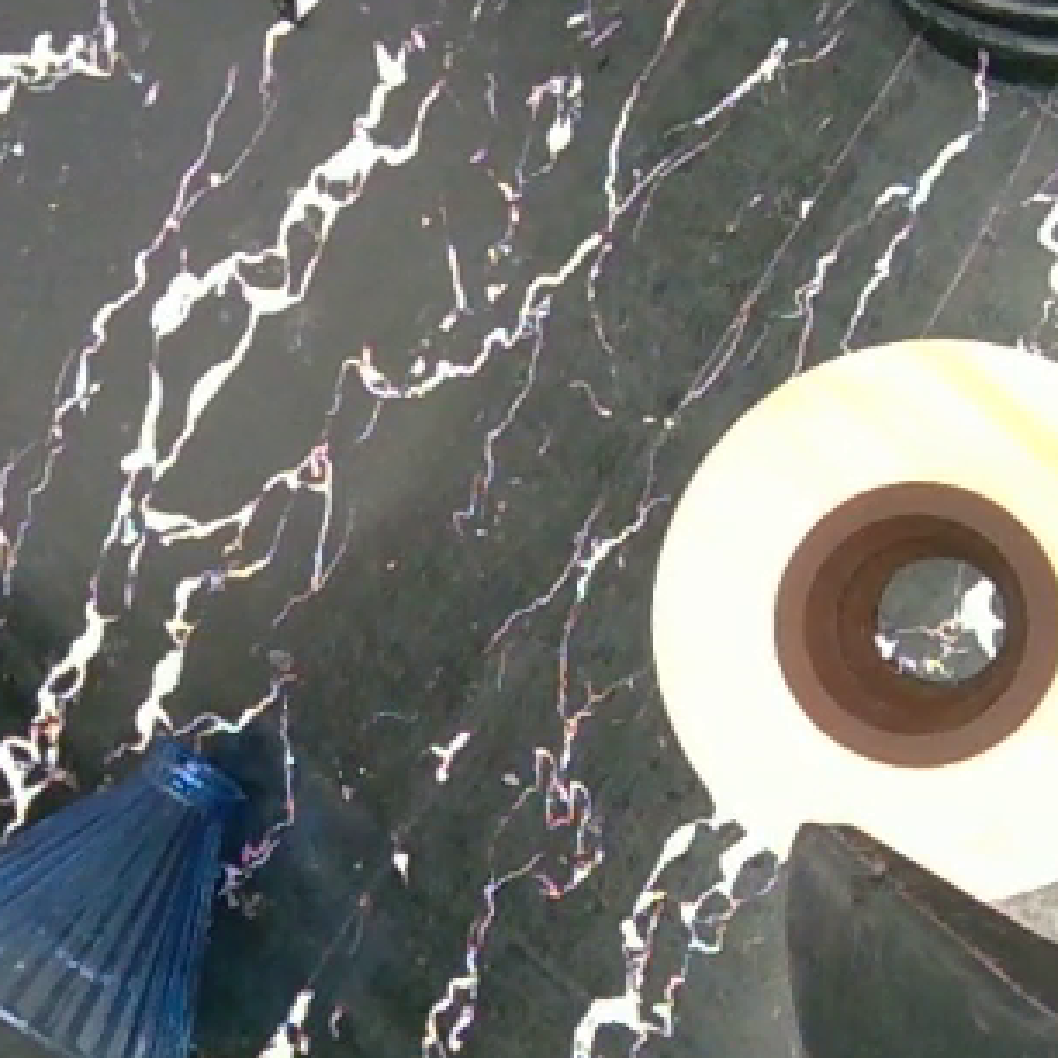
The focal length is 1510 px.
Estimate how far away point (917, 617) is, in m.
0.344
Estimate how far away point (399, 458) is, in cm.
41.3
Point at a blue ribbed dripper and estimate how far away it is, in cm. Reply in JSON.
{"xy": [91, 900], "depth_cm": 40.8}
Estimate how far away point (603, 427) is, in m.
0.382
